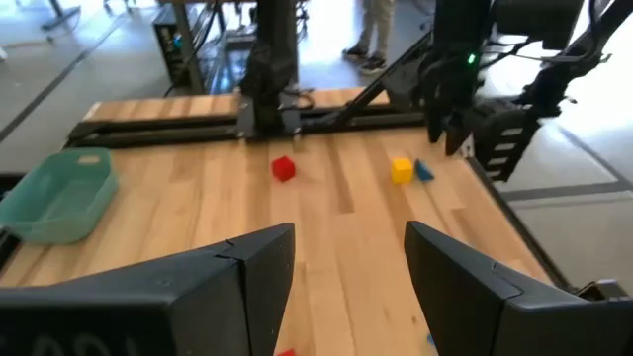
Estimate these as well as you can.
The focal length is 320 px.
1. Which one is closer up, the point at x=382, y=218 or the point at x=319, y=63?
the point at x=382, y=218
2. Which one is closer up, the point at x=211, y=139 or the point at x=85, y=60?
the point at x=211, y=139
3. Which one is closer up, the point at x=401, y=240 or the point at x=233, y=258?
the point at x=233, y=258
4. How far away does the point at x=493, y=196 sit from the point where this was shot?
about 53.4 cm
5. what is distance between the point at x=233, y=258 and the point at x=319, y=63
about 302.0 cm
6. how far is the point at x=85, y=60 from the point at x=493, y=196 in real life
about 370.9 cm
